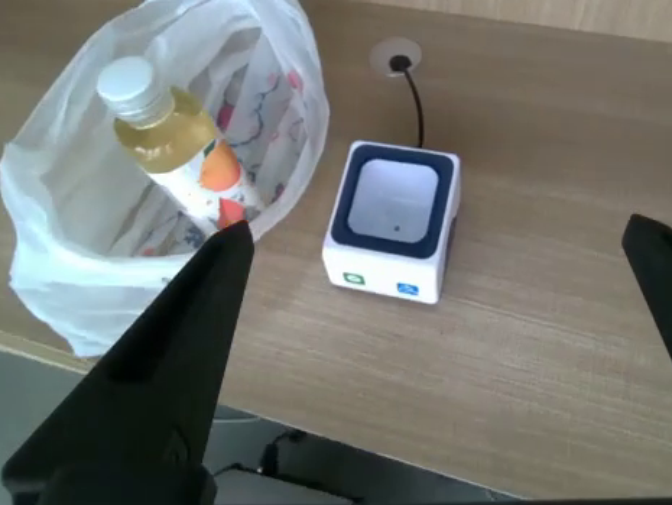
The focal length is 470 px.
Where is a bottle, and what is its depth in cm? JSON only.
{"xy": [169, 136], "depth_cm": 30.9}
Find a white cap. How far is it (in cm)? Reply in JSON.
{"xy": [133, 93], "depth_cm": 28.2}
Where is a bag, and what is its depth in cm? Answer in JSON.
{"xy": [107, 239], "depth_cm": 43.0}
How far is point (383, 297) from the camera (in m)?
0.40
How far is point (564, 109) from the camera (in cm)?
47.8
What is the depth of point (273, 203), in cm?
41.2
